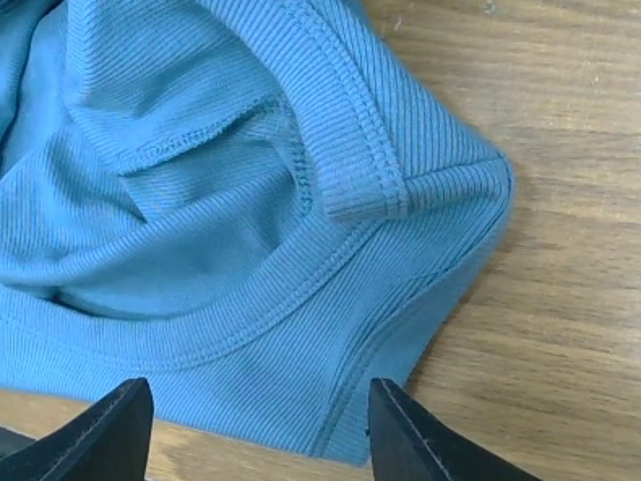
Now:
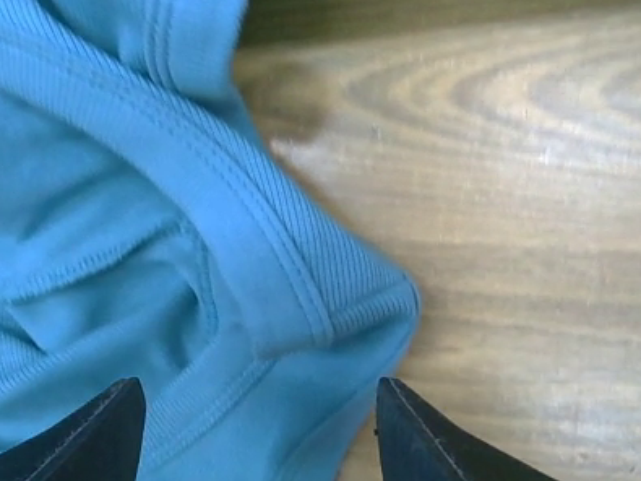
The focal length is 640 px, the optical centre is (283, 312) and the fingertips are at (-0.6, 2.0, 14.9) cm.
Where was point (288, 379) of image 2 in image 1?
[373, 264]
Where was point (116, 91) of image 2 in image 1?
out of view
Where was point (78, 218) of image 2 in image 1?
[188, 94]
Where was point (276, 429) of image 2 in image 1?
[357, 313]
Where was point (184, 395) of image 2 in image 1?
[273, 276]
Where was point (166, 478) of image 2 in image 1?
[251, 356]
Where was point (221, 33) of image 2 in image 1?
out of view
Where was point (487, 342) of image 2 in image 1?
[593, 240]
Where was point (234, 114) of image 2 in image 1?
out of view
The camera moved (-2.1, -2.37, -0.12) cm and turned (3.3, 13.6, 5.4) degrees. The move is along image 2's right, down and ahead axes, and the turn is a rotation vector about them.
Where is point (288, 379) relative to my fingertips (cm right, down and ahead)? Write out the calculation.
Same point in image 1: (373, 264)
Lens distortion: small
Corrected for the turn = (373, 264) rotated by (-3.3, -13.6, -5.4) degrees = (217, 300)
Parallax in y = 300 - 379 = -79 px
Pixels from centre = 300 - 312 = -12 px
Depth = (focal length * move down - pixels from centre * move ahead) / parallax = (640 * (-2.37) - (-12) * (-0.12)) / (-79) = (-1516.8 - 1.44) / (-79) = -1518.24 / (-79) = 19.2 cm
Right of the camera = (x - centre x) * depth / focal length = (288 - 283) * 19.2 / 640 = 0.1 cm
Down from the camera = (y - centre y) * depth / focal length = (379 - 312) * 19.2 / 640 = 2.0 cm
From the fingertips = (right, down, depth) - fingertips = (0.1, 2.0, 19.2) - (-0.6, 2.0, 14.9) = (0.7, 0.0, 4.3) cm
If I closed now, would that point be between the fingertips? no
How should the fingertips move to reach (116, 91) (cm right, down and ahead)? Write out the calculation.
Same point in image 1: out of view, so can't triangulate
Estimated depth ≈ 15.2 cm
Right of the camera = (x - centre x) * depth / focal length = (116 - 283) * 15.2 / 640 = -4.0 cm
Down from the camera = (y - centre y) * depth / focal length = (91 - 312) * 15.2 / 640 = -5.2 cm
From the fingertips = (right, down, depth) - fingertips = (-4.0, -5.2, 15.2) - (-0.6, 2.0, 14.9) = (-3.4, -7.2, 0.3) cm
If I closed now, would that point be between the fingertips? no
